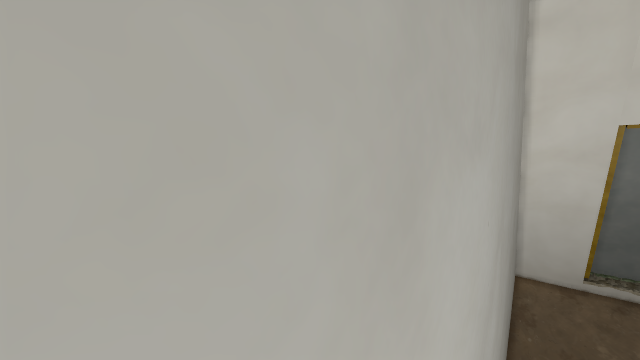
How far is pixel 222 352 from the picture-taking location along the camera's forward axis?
2.80 inches

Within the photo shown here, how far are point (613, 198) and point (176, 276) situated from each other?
2288 mm

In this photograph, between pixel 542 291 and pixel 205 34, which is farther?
pixel 542 291

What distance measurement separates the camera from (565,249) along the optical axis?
1.808 m

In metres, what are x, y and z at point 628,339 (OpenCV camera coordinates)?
(1.823, 0.942, 1.613)

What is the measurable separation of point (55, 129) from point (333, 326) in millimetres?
108

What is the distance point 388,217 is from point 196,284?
108 mm

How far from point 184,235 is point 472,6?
0.354m

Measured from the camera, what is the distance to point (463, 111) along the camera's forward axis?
0.284 m

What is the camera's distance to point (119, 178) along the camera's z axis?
2.01 inches

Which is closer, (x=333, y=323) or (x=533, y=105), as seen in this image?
(x=333, y=323)

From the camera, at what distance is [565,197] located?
5.358 ft

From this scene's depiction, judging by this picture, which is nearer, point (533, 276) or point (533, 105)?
point (533, 105)

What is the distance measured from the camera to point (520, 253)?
2.006 meters

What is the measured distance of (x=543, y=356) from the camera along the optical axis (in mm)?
1666

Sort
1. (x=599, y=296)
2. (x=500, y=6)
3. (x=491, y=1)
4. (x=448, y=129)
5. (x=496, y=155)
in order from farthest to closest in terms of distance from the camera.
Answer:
(x=599, y=296) > (x=496, y=155) > (x=500, y=6) > (x=491, y=1) > (x=448, y=129)

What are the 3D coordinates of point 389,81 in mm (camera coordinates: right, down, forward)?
(36, -51, 140)

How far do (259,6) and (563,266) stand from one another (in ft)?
8.397

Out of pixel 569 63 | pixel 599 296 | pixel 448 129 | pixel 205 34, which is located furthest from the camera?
pixel 599 296

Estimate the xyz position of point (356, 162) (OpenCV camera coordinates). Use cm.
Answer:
(1.6, -0.8, 11.9)

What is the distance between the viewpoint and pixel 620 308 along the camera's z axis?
1753 millimetres

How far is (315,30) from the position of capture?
9.2cm

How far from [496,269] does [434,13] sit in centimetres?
75.2
